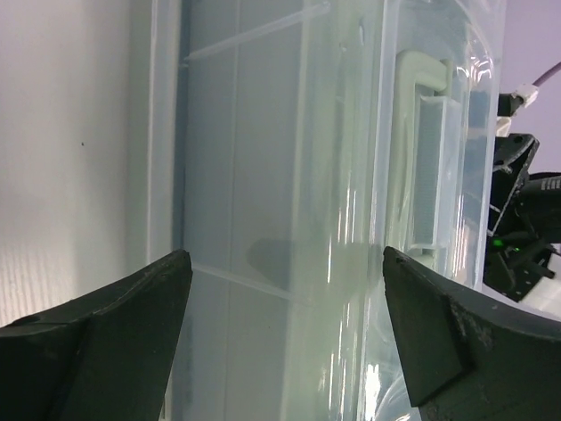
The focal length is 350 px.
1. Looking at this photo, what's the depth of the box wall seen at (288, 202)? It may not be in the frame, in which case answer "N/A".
13.7cm.
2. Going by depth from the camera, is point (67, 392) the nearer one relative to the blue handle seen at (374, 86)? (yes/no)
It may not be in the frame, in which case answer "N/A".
N/A
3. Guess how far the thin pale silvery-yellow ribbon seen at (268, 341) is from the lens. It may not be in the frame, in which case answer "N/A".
N/A
